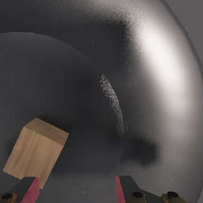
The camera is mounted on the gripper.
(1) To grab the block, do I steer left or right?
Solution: Left.
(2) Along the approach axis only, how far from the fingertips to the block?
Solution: 6 millimeters.
